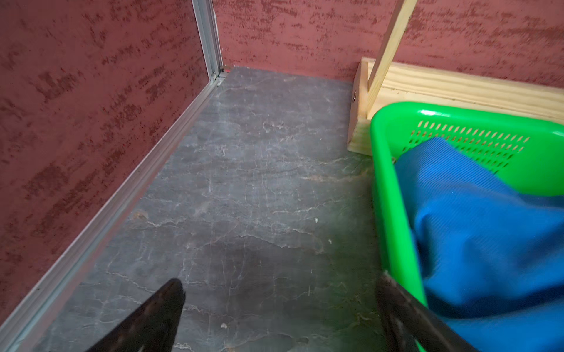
The remaining forward travel before the fingers are even with the basket at (508, 137) is 17 centimetres.
Aligning the TCP with the basket at (508, 137) requires a shift to the right.
